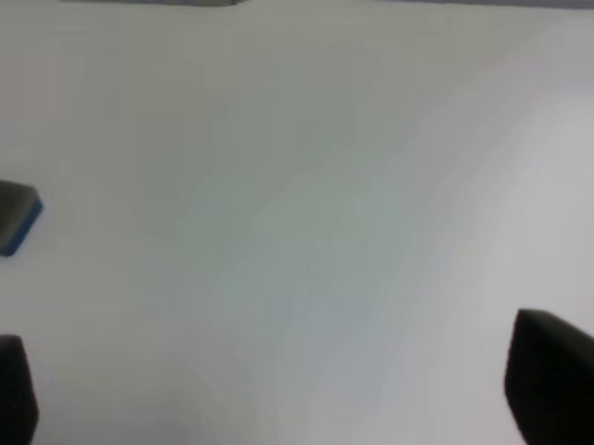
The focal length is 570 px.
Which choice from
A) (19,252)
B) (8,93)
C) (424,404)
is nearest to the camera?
(424,404)

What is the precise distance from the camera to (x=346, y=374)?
1.194 feet

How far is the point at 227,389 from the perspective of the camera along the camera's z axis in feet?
1.190

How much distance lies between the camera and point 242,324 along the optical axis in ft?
1.272

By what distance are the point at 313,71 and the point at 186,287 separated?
9.53 inches

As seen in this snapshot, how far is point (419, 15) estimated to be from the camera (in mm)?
562

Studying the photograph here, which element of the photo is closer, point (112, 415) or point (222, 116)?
point (112, 415)

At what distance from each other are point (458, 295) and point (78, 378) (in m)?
0.259

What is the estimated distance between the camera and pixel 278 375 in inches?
14.40

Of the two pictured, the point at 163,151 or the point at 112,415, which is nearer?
the point at 112,415

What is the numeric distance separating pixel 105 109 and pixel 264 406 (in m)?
0.311

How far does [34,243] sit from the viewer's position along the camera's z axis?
0.438 m

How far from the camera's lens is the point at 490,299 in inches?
15.25

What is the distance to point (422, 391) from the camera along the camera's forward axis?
0.355 meters

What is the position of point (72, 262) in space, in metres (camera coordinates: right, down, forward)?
(-0.170, 0.021, 0.425)

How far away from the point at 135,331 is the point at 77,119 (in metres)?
0.224

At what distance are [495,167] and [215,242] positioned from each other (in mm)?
226

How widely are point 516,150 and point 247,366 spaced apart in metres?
0.272

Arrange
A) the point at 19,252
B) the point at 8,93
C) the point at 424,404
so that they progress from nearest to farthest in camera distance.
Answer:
1. the point at 424,404
2. the point at 19,252
3. the point at 8,93

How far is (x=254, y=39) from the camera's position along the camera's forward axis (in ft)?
1.831

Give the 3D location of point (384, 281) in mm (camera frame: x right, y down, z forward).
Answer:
(58, 33, 400)

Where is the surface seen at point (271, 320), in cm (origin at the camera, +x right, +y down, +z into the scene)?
(-2.1, 5.9, 38.8)

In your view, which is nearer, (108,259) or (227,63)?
(108,259)
